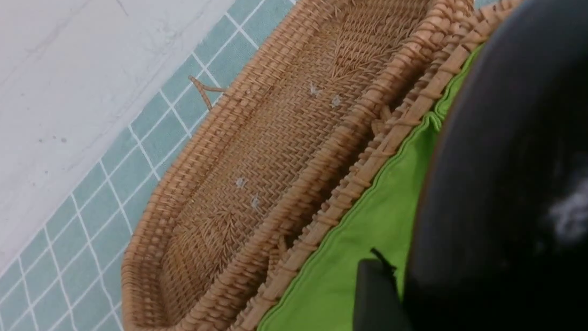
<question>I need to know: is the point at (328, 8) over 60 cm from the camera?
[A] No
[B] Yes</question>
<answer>A</answer>
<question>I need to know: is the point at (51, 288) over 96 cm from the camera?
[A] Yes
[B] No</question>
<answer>B</answer>
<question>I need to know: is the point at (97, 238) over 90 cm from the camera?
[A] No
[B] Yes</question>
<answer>A</answer>
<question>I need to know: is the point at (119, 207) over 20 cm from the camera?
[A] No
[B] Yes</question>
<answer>B</answer>
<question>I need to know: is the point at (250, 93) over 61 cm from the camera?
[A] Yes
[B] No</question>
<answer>B</answer>
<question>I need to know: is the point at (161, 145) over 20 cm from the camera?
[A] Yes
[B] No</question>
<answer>A</answer>
